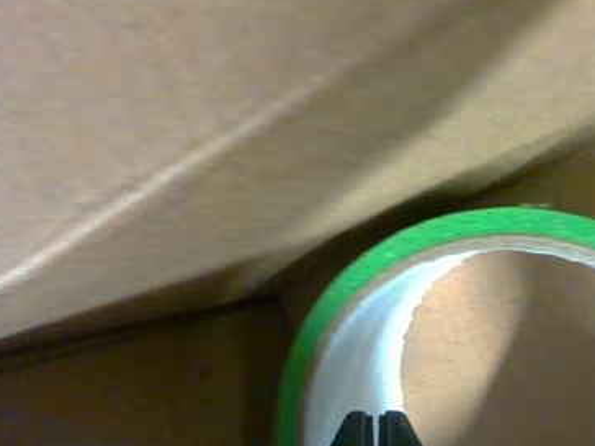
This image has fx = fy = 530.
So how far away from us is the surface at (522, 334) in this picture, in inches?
Approximately 4.8 inches.
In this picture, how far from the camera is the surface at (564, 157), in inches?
Close to 4.5 inches.
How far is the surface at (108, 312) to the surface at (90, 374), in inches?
Roughly 0.7 inches in a straight line.
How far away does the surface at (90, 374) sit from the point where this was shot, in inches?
Estimated at 4.3 inches.
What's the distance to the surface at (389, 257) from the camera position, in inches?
I'd estimate 4.1 inches.
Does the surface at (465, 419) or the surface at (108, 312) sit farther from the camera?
The surface at (465, 419) is farther.
